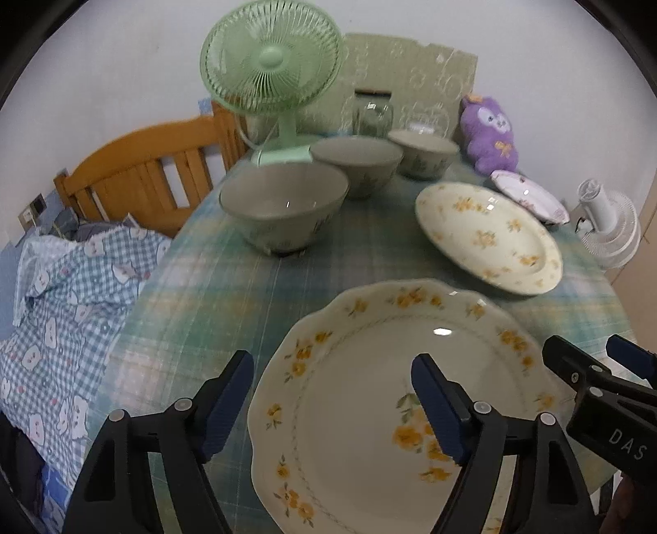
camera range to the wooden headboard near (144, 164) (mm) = 548
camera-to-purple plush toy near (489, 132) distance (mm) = 384
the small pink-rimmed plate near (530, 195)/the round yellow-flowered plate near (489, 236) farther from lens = small pink-rimmed plate
